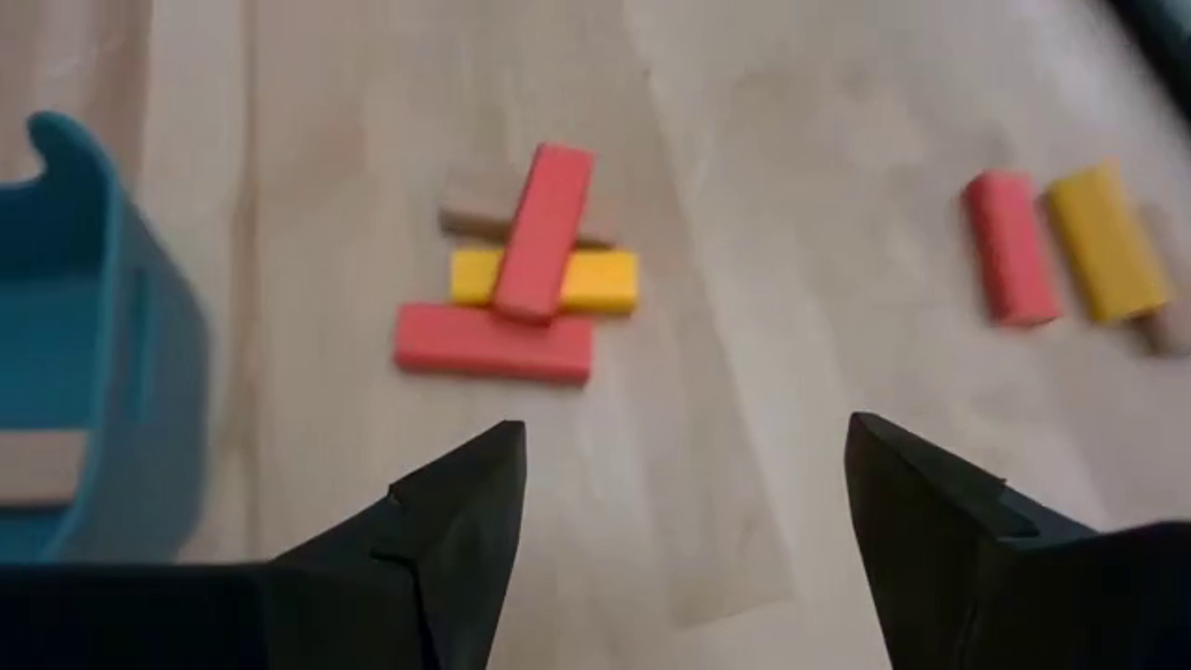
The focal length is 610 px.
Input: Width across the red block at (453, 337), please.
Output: Maybe 0.023 m.
